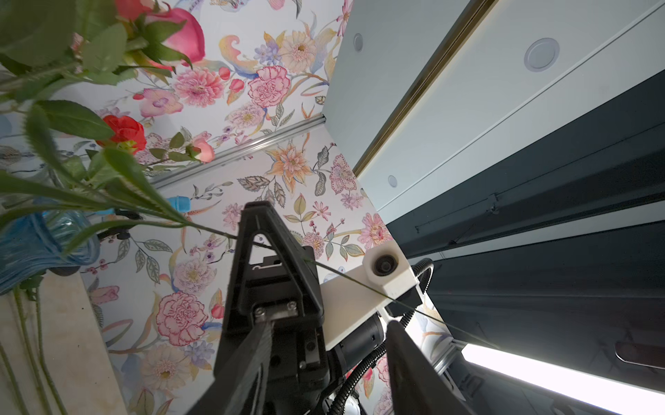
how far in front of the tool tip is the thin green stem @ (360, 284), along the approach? To be level with the thin green stem @ (360, 284), the gripper must still advance 7.2 centimeters.
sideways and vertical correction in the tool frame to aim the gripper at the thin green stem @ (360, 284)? The in-plane displacement from the gripper axis to the thin green stem @ (360, 284) amounts to 2.4 centimeters right and 4.6 centimeters down.
